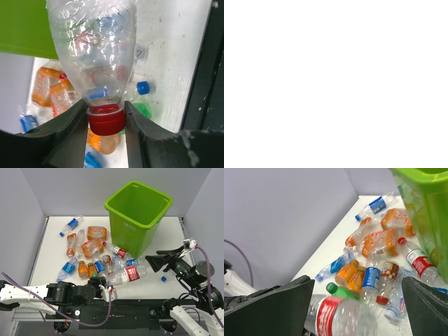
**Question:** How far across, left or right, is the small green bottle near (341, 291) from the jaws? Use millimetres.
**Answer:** left: 54 mm

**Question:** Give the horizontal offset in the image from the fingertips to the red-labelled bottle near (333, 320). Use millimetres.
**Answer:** left: 33 mm

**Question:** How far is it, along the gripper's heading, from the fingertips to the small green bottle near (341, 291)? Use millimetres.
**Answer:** approximately 160 mm

